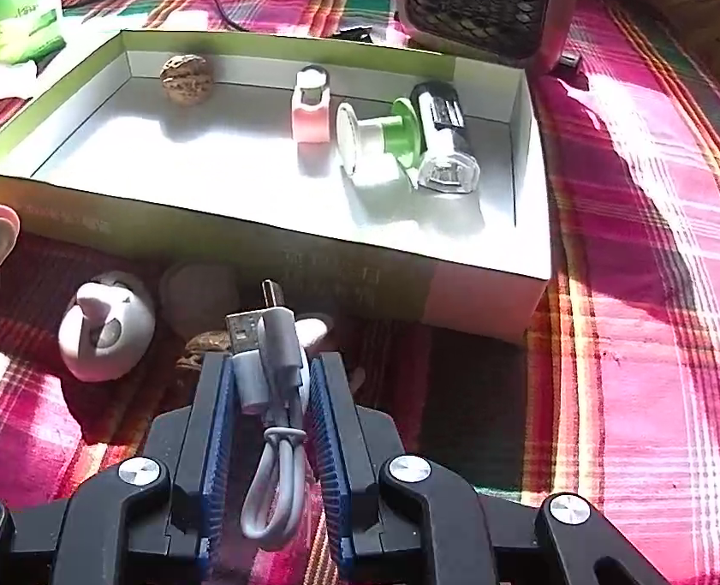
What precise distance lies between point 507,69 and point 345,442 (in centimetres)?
22.5

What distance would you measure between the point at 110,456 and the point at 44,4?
0.342m

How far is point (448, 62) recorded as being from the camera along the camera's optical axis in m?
0.252

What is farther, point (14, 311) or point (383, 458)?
point (14, 311)

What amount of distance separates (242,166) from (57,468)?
0.157m

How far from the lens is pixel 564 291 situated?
205 millimetres

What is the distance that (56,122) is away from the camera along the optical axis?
0.233 meters

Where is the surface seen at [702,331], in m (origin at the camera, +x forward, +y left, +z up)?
(0.194, -0.150, -0.021)

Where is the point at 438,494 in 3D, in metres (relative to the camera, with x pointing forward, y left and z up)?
(0.078, -0.013, -0.032)

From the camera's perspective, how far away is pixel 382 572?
0.072 m

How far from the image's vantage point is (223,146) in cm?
24.7

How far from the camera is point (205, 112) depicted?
0.871ft

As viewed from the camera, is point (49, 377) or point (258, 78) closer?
point (49, 377)

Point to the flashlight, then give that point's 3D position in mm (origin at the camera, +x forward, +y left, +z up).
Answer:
(446, 140), at (222, -39, 65)

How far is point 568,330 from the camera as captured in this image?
0.193 meters

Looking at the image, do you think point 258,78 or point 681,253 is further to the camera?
point 258,78

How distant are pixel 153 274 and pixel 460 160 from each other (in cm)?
13.6

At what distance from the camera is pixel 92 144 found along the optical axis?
245mm
